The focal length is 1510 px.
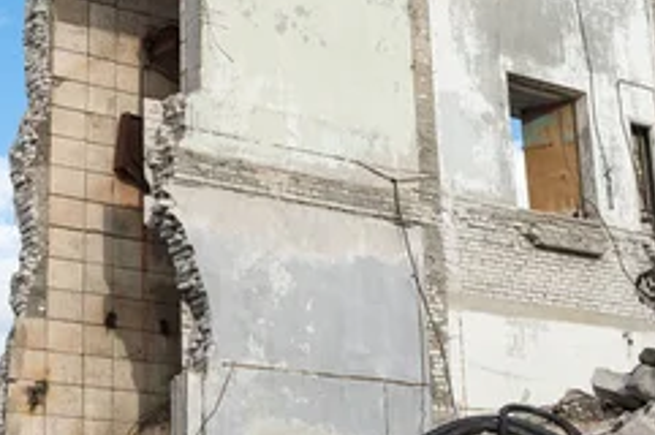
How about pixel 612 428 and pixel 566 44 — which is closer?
pixel 612 428

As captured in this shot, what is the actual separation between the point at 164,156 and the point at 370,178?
77.4 inches

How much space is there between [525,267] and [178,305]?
2977 millimetres

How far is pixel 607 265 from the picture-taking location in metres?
13.5

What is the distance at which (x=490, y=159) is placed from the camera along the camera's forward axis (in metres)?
13.0

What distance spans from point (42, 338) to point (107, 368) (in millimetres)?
626

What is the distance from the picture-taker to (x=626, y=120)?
46.6ft

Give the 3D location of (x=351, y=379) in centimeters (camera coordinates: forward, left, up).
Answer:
(1153, -19, -121)

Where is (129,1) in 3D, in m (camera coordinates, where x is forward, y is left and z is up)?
(12.61, 1.67, 1.81)

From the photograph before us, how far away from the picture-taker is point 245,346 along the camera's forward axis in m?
11.0

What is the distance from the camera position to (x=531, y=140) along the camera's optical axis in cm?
1427

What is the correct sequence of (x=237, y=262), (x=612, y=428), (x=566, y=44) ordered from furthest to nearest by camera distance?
1. (x=566, y=44)
2. (x=237, y=262)
3. (x=612, y=428)

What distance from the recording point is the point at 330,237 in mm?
11750

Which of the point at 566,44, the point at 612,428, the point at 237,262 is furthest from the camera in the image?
the point at 566,44

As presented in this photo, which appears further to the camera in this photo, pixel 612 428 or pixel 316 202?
pixel 316 202

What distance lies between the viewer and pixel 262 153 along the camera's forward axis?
11.5 metres

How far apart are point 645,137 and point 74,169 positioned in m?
5.65

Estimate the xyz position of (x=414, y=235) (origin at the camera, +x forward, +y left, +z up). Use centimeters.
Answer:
(1226, -70, -14)

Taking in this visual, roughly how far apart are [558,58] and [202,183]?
425 centimetres

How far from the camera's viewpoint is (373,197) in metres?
12.1

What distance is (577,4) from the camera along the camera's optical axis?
46.4 ft

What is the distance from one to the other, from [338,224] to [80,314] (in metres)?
2.11
